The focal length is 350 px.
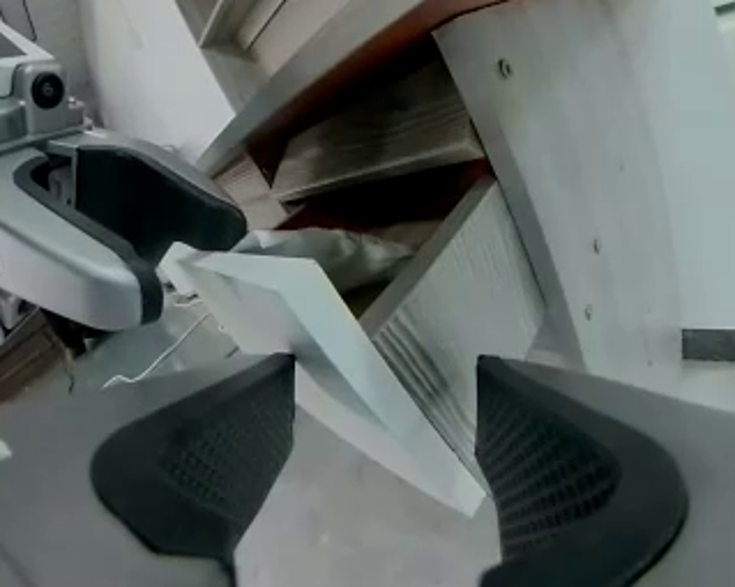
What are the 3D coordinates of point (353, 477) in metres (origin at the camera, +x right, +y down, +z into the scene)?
(-0.034, 0.438, 0.822)

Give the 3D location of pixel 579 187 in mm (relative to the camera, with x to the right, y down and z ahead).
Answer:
(107, -48, 151)

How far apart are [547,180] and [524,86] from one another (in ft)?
0.134

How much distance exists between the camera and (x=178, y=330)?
142.3 centimetres

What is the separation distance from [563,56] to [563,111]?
36 millimetres

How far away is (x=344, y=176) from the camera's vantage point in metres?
0.187

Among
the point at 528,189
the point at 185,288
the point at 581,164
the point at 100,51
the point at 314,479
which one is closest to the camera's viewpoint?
the point at 528,189

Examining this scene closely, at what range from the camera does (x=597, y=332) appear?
0.595 feet

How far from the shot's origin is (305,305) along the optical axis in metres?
0.093

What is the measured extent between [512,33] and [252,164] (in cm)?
23.2

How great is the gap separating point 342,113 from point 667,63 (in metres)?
0.401

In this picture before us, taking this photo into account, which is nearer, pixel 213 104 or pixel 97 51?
pixel 213 104

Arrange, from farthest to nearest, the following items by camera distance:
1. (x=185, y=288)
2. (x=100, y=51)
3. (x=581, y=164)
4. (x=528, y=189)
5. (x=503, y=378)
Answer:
1. (x=100, y=51)
2. (x=185, y=288)
3. (x=581, y=164)
4. (x=528, y=189)
5. (x=503, y=378)

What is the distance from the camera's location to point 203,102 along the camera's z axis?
1.190 metres

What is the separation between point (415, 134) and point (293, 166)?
13.4 centimetres

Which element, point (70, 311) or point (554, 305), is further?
point (554, 305)

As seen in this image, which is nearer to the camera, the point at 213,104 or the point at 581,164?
the point at 581,164

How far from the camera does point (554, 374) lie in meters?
0.082

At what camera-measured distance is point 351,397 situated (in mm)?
100

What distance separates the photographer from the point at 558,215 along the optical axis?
13.6 centimetres

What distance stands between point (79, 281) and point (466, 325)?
0.121m

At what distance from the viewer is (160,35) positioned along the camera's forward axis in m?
1.087

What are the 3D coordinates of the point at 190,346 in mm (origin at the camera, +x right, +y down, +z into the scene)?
(-642, 215, 1238)
